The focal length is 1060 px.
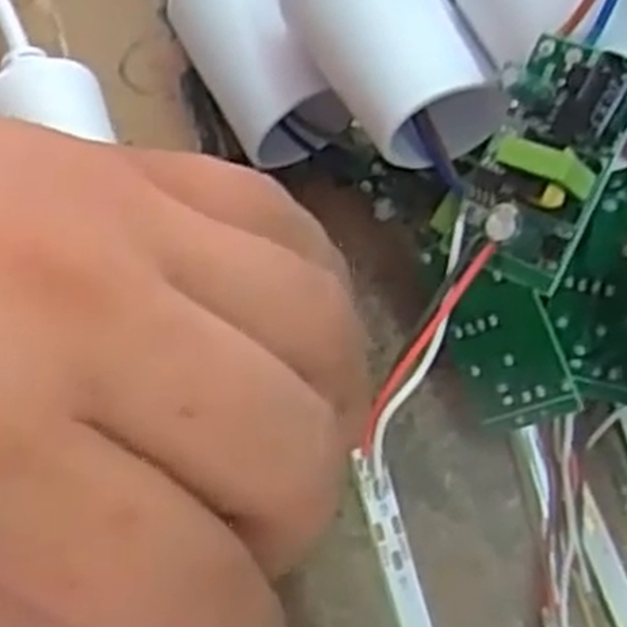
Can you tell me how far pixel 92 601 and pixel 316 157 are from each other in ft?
0.40

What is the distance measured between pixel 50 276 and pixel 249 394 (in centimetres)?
3.4

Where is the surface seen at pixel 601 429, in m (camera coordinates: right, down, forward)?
(0.056, 0.023, 0.214)

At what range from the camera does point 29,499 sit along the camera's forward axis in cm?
13.6

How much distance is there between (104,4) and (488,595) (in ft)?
0.53

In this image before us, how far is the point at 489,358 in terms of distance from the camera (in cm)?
20.9

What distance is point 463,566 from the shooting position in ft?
0.69

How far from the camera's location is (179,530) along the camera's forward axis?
0.15 m

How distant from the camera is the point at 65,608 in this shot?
147 millimetres

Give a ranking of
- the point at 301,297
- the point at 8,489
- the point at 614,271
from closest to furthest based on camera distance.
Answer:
the point at 8,489 < the point at 301,297 < the point at 614,271

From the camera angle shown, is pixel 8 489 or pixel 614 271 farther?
pixel 614 271

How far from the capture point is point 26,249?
14.2 cm

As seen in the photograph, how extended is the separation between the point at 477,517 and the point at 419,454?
16 millimetres

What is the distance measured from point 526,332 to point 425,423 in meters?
0.03

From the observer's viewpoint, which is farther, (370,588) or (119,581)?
(370,588)

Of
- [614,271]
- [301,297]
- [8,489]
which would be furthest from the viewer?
[614,271]

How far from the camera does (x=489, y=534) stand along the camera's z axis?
0.21 m

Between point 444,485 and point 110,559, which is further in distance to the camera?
point 444,485

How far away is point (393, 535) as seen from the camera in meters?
0.17

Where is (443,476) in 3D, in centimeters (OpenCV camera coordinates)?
(2.6, 3.2, 21.5)

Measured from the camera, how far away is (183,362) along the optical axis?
15.0cm

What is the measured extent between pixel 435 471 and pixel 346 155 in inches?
2.86

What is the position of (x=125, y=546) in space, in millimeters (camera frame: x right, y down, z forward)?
(-25, 31, 144)
